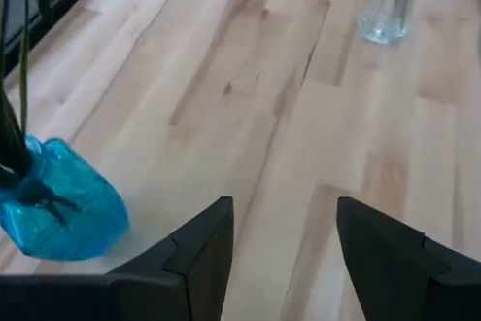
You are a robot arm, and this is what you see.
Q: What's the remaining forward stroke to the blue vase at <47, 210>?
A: 3.3 inches ahead.
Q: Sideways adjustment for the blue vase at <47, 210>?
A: Estimate: 5.9 inches to the left.
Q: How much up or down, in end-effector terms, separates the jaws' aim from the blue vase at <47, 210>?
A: 2.0 inches down relative to the gripper axis.
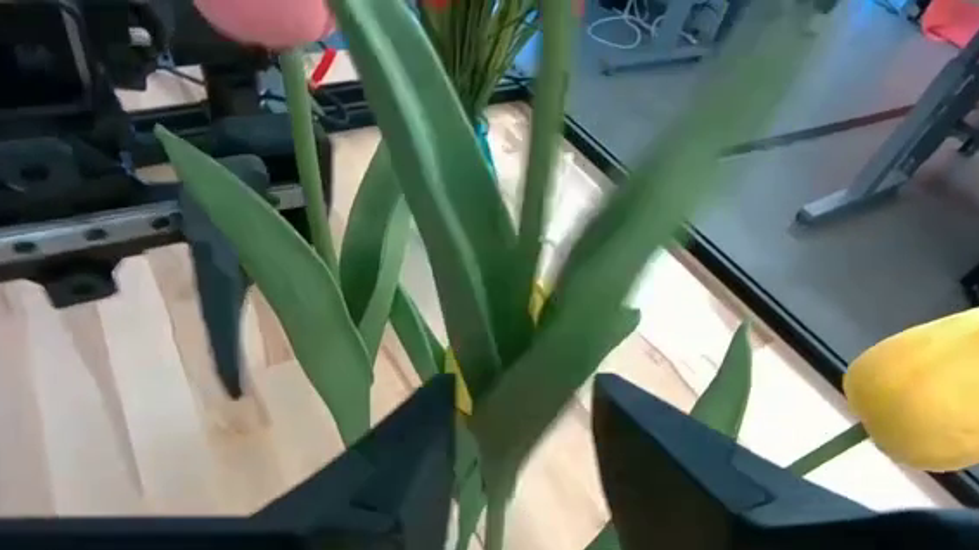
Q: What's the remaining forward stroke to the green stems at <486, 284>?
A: 0.4 inches ahead.
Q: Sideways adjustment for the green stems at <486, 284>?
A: Estimate: 0.4 inches to the left.
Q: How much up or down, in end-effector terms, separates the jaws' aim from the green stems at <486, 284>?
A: 0.8 inches up relative to the gripper axis.
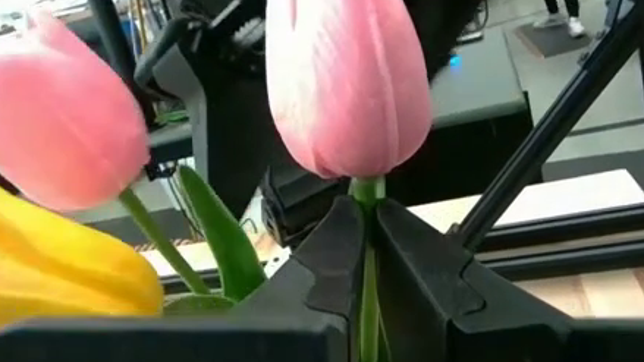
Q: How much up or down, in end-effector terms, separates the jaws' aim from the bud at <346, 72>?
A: 1.4 inches up relative to the gripper axis.
